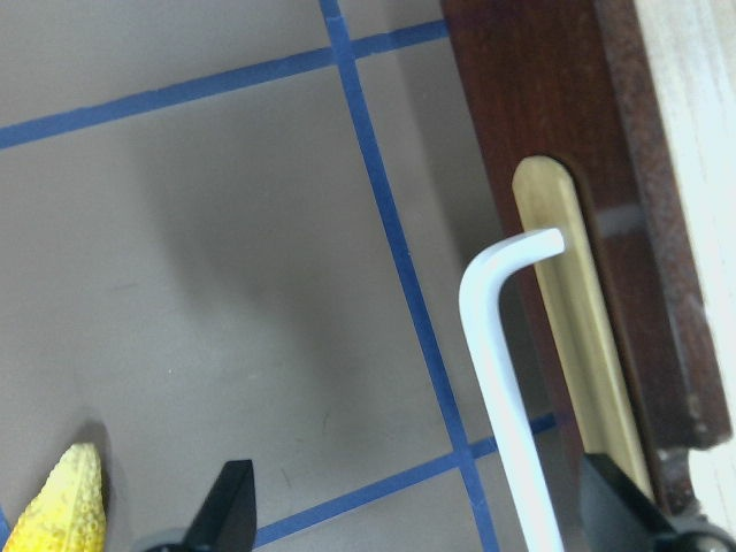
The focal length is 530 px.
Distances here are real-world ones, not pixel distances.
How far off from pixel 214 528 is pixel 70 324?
194 millimetres

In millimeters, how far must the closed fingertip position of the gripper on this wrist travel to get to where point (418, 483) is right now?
161

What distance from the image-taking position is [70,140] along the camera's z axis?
0.853ft

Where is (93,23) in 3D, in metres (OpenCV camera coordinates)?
(-0.135, -0.124, 0.259)

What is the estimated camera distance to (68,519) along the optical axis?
0.240 metres

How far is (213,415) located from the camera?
11.10 inches

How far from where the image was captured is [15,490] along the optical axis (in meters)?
0.265

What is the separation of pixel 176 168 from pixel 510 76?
0.583 feet

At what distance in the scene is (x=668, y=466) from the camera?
147 millimetres

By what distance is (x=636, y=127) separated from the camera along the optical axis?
0.119m

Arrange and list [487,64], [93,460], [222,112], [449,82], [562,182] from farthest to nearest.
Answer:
[449,82]
[222,112]
[93,460]
[487,64]
[562,182]

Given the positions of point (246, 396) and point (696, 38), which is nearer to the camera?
point (696, 38)

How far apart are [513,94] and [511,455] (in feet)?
0.356

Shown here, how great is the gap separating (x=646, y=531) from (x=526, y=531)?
0.190ft

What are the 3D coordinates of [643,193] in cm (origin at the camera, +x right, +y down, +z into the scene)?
(6.2, -1.9, 12.1)

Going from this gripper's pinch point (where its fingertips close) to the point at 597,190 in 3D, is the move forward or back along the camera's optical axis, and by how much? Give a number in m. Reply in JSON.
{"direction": "back", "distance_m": 0.023}

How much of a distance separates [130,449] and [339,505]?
116 mm

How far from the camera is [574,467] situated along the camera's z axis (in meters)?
0.205

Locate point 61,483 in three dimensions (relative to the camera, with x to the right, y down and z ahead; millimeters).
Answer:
(-142, 94, 243)

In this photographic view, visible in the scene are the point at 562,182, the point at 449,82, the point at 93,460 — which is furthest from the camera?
the point at 449,82

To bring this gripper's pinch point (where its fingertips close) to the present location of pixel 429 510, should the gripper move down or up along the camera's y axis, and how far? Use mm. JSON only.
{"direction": "down", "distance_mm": 78}

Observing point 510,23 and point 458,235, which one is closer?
point 510,23

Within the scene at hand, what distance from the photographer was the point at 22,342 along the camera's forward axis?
26.1 cm

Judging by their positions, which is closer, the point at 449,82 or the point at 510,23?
the point at 510,23

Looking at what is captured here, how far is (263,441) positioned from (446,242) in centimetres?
14.9

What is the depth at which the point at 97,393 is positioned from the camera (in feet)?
0.885

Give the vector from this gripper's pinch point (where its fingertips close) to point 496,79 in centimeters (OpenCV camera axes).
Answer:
(2.8, -12.2, 1.2)
